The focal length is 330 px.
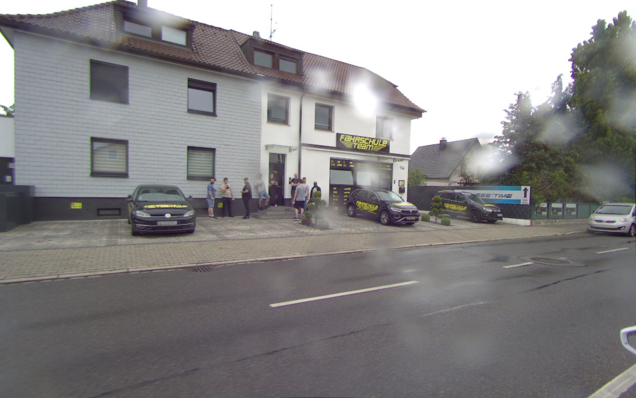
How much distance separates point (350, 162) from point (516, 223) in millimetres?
9763

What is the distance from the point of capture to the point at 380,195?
16855 mm

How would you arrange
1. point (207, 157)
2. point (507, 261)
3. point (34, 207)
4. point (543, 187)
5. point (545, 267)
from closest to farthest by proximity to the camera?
point (545, 267), point (507, 261), point (34, 207), point (207, 157), point (543, 187)

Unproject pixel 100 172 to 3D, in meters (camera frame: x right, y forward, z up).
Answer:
(-8.70, 12.92, 1.09)

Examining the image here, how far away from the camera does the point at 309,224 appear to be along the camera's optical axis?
13.2 m

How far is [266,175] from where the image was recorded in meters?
16.4

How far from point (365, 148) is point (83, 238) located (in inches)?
578

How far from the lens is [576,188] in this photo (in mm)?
21971

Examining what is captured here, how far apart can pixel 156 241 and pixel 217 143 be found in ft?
24.2

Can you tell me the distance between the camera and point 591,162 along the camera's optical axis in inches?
1023

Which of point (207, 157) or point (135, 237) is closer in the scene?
point (135, 237)

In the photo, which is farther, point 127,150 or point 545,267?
point 127,150

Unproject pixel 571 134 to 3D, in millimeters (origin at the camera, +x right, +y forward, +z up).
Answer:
(17819, 23128, 4579)

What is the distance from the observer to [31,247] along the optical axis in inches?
287

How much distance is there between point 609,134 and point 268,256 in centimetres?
2948

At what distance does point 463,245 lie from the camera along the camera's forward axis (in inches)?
405

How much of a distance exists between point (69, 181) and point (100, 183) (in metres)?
0.97

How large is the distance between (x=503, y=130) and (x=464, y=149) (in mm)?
18031

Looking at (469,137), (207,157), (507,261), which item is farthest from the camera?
(469,137)

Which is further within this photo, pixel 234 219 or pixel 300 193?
pixel 300 193

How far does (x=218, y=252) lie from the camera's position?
313 inches

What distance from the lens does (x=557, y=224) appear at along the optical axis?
19048 mm

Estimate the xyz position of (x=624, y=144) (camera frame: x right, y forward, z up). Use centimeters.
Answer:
(2298, 2468, 411)
